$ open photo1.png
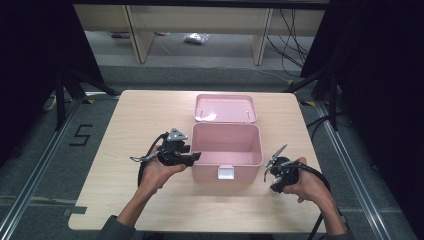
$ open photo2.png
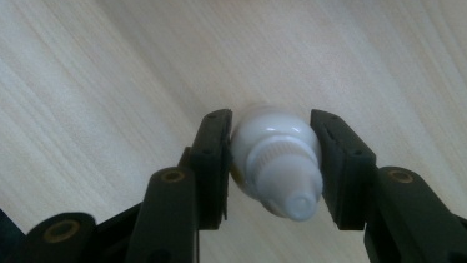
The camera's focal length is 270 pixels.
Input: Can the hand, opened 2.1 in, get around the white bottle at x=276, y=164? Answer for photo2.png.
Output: Yes.
